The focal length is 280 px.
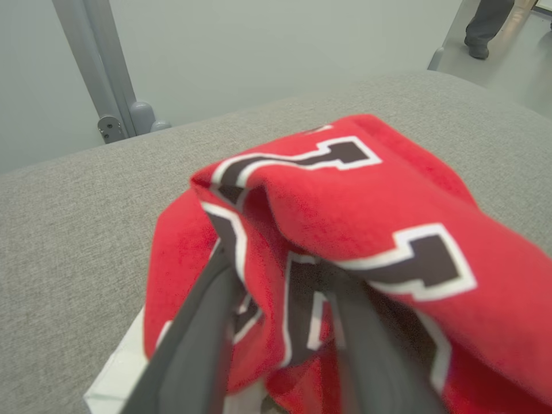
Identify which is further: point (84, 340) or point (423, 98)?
point (423, 98)

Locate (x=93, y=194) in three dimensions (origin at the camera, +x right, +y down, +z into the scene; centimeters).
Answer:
(-9.9, -0.7, 15.1)

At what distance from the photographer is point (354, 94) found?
0.253 meters

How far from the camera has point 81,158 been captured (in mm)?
167

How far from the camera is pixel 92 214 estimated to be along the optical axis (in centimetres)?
14.3

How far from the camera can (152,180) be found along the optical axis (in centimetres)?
16.2

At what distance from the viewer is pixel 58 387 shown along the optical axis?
0.321ft

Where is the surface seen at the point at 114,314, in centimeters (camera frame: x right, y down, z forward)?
(-6.7, 4.5, 11.6)

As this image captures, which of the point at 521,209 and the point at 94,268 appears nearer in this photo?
the point at 94,268

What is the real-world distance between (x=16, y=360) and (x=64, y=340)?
0.017 m

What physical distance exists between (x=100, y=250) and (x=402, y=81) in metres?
0.297

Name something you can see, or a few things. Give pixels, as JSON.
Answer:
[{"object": "lettered cloth", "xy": [368, 200]}]

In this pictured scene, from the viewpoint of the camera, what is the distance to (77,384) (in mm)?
99

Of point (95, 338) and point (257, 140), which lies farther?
point (257, 140)

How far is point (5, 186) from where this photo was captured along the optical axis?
0.482 ft

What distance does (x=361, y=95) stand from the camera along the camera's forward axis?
25.3 cm

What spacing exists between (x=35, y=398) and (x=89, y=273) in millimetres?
48

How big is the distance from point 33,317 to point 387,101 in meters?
0.280
